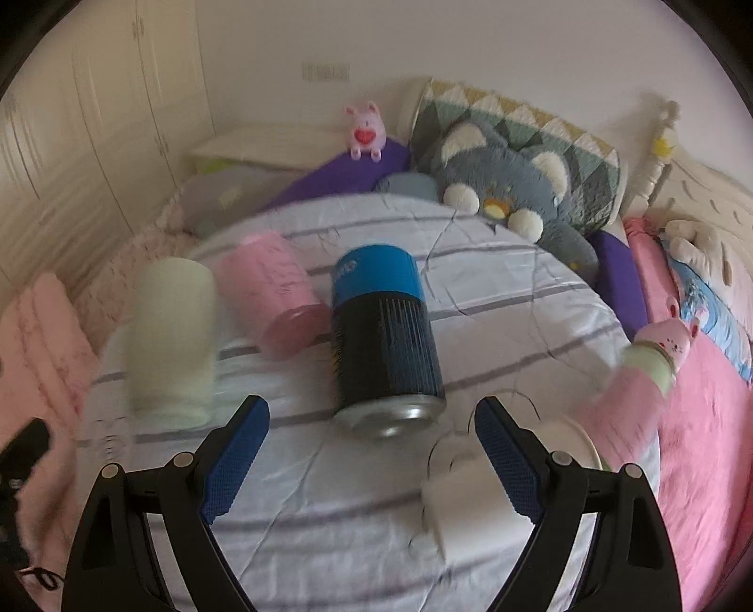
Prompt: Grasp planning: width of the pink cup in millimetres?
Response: About 55 millimetres.

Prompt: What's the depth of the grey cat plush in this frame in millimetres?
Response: It's 602 millimetres away.

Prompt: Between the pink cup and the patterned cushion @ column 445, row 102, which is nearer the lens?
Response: The pink cup is nearer the lens.

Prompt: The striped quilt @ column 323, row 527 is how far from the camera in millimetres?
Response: About 141 millimetres.

